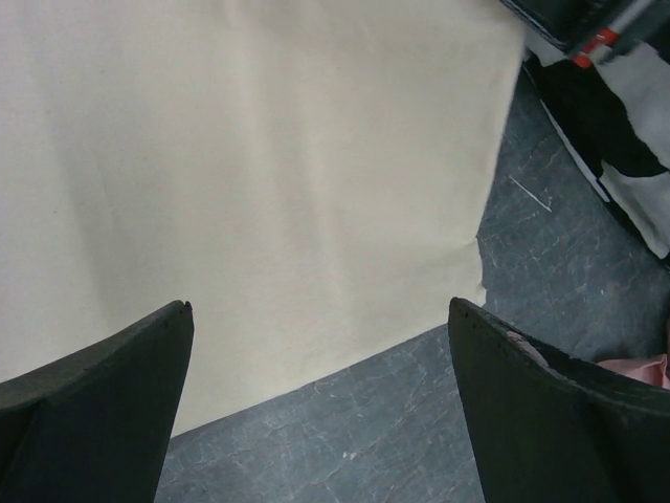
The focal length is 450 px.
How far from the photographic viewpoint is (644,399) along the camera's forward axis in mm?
70

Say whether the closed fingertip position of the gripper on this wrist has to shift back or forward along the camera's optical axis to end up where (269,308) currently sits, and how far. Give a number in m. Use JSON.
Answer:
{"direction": "forward", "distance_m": 0.180}

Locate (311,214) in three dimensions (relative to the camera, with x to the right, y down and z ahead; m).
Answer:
(-0.018, -0.029, 0.349)

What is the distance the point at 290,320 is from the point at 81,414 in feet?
0.850

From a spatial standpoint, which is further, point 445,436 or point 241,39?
point 445,436

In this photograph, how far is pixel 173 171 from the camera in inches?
11.91

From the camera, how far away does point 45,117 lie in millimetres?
269

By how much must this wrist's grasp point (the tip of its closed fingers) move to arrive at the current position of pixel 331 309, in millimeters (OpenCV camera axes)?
(2, 26, 204)

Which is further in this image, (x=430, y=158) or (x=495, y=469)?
(x=430, y=158)

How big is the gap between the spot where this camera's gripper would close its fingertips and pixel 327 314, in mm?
204

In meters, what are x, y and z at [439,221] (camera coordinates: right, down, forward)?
(0.093, -0.027, 0.409)

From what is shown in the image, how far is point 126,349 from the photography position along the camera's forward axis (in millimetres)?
98

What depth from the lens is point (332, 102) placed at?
1.195 ft

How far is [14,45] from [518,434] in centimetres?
32.8

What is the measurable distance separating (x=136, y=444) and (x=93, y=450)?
2.0cm

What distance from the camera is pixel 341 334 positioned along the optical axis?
1.167 ft

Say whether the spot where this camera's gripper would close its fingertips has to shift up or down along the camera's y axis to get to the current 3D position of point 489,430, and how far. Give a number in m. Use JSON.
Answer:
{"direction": "down", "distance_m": 0.025}

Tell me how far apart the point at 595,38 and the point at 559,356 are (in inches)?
7.85

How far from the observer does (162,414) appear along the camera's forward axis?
11.8 cm

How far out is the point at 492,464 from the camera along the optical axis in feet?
0.363

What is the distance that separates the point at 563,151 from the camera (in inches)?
19.69

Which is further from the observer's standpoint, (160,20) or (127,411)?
(160,20)

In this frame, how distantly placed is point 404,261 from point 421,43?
200mm

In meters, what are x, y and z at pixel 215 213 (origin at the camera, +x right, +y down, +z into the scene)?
(-0.084, -0.027, 0.314)

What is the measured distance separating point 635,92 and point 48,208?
458 mm

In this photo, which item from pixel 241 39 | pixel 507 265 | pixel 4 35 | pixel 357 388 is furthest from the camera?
pixel 507 265

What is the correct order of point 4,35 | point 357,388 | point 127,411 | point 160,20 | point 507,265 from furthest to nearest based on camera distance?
1. point 507,265
2. point 357,388
3. point 160,20
4. point 4,35
5. point 127,411
